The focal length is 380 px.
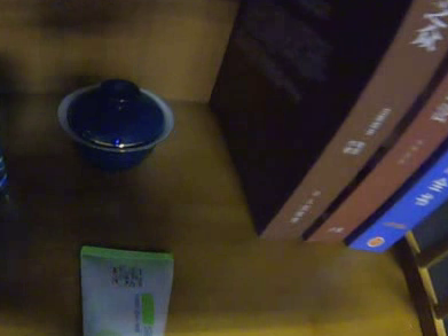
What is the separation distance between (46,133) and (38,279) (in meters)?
0.15

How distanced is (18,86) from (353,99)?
0.27 m

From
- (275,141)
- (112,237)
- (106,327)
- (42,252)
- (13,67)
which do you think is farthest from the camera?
(13,67)

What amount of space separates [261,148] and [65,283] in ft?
0.55

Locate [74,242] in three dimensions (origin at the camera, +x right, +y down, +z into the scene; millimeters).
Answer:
(-93, 52, 216)

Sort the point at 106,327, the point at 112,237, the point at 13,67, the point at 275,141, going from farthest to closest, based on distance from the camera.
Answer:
the point at 13,67
the point at 275,141
the point at 112,237
the point at 106,327

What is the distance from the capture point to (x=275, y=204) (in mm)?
248

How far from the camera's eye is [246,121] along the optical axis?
0.956 ft

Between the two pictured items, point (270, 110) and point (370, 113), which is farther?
point (270, 110)

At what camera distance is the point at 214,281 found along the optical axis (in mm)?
226

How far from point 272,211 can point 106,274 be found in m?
0.12

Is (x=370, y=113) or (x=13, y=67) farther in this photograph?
(x=13, y=67)

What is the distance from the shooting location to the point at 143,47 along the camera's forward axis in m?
0.29

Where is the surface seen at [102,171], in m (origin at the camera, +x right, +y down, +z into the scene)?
(-0.088, 0.002, 0.265)

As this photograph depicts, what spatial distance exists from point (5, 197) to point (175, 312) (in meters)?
0.15

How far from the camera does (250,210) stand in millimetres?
281

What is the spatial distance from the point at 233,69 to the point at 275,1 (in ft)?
0.29

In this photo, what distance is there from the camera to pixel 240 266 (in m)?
0.24

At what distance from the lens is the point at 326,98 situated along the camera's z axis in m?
0.20

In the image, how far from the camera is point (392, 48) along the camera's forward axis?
146 millimetres

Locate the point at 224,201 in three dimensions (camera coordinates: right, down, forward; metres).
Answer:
(0.000, 0.028, 0.280)

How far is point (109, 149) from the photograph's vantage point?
22.5cm
